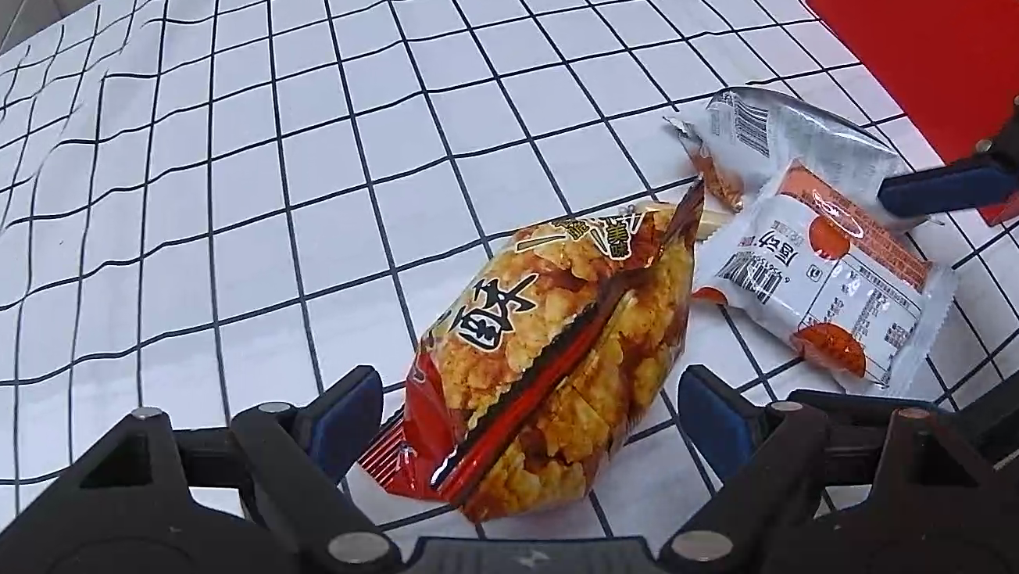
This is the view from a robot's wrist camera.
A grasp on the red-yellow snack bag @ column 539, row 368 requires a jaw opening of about 5.4 centimeters.
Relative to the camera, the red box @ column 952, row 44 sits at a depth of 24.7 centimeters.
